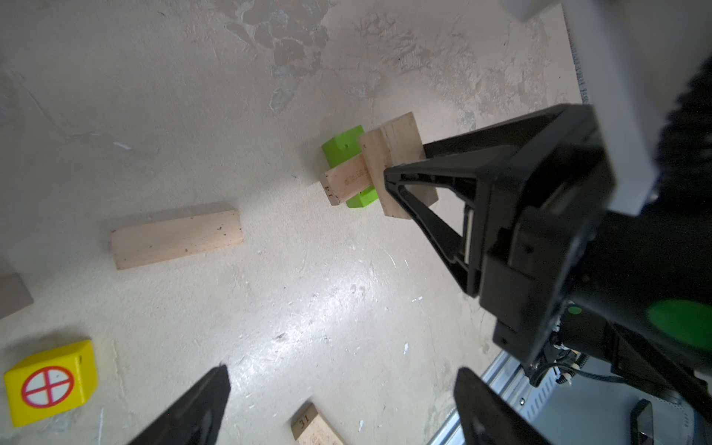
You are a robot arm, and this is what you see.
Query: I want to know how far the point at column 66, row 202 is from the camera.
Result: Close to 15.5 cm.
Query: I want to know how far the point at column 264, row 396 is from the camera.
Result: Close to 20.6 cm.
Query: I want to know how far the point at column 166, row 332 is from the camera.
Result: Close to 17.7 cm.
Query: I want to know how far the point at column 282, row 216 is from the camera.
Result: Close to 21.3 cm.
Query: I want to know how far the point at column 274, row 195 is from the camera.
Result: Close to 21.0 cm.
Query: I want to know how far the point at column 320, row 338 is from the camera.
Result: Close to 22.7 cm.
